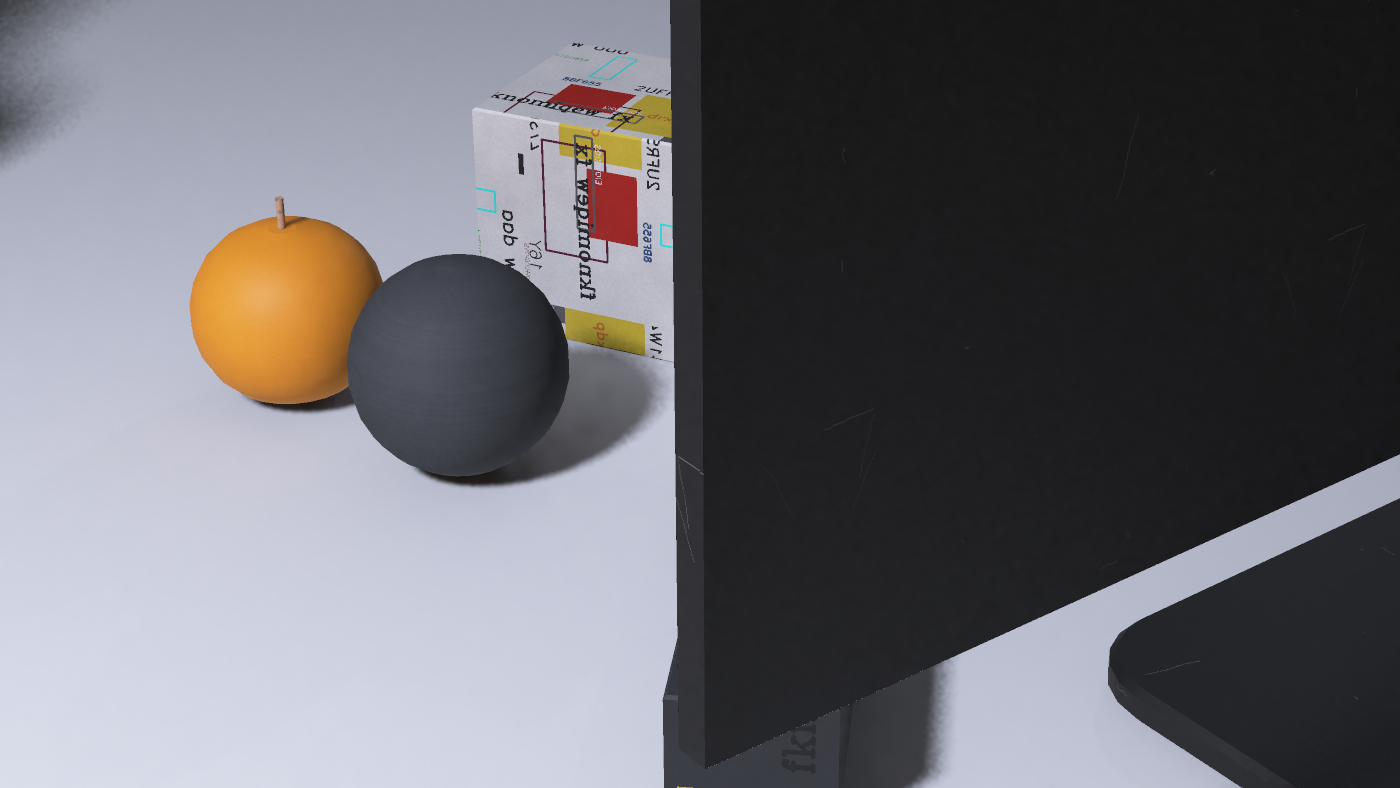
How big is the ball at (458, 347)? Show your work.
Actual span ≈ 6.5 cm
Edge pixels: (458, 254), (458, 475)
Apparent span = 475 - 254 = 221 px
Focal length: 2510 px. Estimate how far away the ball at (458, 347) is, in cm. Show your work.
Distance from the camera = focal length · actual span / apparent span = 2510 · 6.5 / 221 = 73.8 cm
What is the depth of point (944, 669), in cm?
66.4
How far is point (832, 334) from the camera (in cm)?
42.7
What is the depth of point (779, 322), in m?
0.42
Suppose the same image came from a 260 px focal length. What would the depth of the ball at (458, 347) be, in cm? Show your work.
Distance from the camera = focal length · actual span / apparent span = 260 · 6.5 / 221 = 7.6 cm
